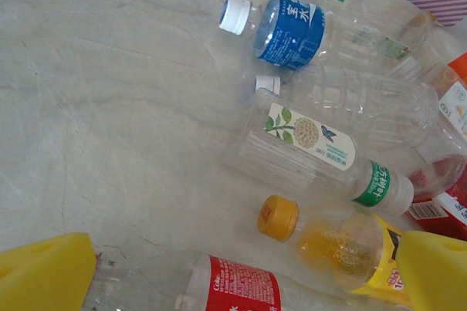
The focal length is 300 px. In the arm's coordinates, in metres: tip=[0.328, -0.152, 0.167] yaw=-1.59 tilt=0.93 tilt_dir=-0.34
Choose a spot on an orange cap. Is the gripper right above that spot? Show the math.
Orange cap: at (279, 214)
Going straight down, the gripper lands at: (166, 259)
Offset right in the picture ≈ 0.068 m
Offset up in the picture ≈ 0.028 m
Picture right, in the arm's axes = (cos(yaw), sin(yaw)) = (cos(-1.59), sin(-1.59)) = (-0.019, -1.000)
Picture up, in the arm's axes = (-sin(yaw), cos(yaw)) = (1.000, -0.019)
Move = offset right × picture right + offset up × picture up = 0.068 × (-0.019, -1.000) + 0.028 × (1.000, -0.019) = (0.027, -0.069) m
Target = tip + move = (0.328, -0.152) + (0.027, -0.069) = (0.355, -0.221) m
Distance to move = √(0.027² + (-0.069)²) = 0.074 m
Lined up (within 0.02 m)? 0.074 ≥ 0.02, so no
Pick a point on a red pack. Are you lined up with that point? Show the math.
Red pack: at (460, 214)
Going straight down, the gripper lands at: (166, 259)
Offset right in the picture ≈ 0.233 m
Offset up in the picture ≈ 0.033 m
Picture right, in the arm's axes = (cos(yaw), sin(yaw)) = (cos(-1.59), sin(-1.59)) = (-0.019, -1.000)
Picture up, in the arm's axes = (-sin(yaw), cos(yaw)) = (1.000, -0.019)
Move = offset right × picture right + offset up × picture up = 0.233 × (-0.019, -1.000) + 0.033 × (1.000, -0.019) = (0.029, -0.234) m
Target = tip + move = (0.328, -0.152) + (0.029, -0.234) = (0.357, -0.386) m
Distance to move = √(0.029² + (-0.234)²) = 0.236 m
Lined up (within 0.02 m)? 0.236 ≥ 0.02, so no
